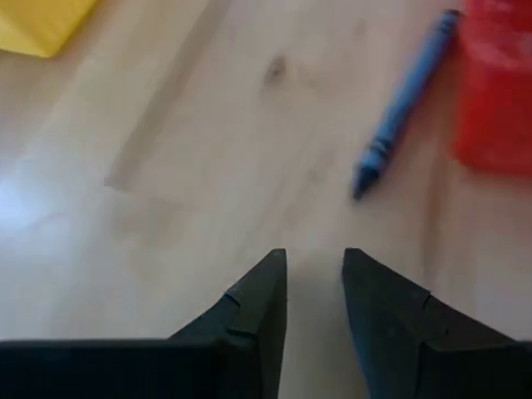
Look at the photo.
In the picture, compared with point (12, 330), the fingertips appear higher.
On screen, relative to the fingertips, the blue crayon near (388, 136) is higher.
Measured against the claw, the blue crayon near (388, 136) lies right.
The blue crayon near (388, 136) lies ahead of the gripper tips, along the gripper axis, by 1.0 inches.
